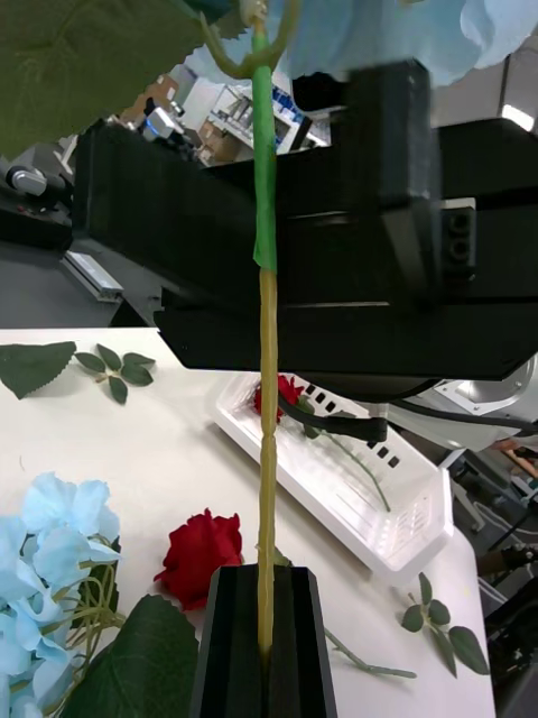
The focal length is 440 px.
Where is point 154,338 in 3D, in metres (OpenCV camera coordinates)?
(-0.198, -0.037, 0.776)

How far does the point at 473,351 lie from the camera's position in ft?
0.34

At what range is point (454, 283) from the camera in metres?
0.11

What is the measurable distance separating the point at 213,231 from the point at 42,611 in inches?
8.25

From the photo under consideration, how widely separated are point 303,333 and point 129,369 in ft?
1.79

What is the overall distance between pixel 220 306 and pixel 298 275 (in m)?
0.02

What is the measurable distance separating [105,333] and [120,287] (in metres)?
2.13

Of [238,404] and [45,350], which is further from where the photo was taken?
[238,404]

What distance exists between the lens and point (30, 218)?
8.083ft

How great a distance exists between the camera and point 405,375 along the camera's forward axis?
11.2 cm

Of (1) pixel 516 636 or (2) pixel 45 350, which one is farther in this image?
(1) pixel 516 636

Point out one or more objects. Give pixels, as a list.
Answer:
- red rose [287, 387]

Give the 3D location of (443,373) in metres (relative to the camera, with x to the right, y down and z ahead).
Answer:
(0.043, 0.003, 0.108)

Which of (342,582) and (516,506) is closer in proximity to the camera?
(342,582)

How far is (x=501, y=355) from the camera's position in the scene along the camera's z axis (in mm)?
102

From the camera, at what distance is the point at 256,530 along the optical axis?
1.692 feet

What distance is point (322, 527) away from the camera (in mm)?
605

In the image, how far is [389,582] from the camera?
21.88 inches
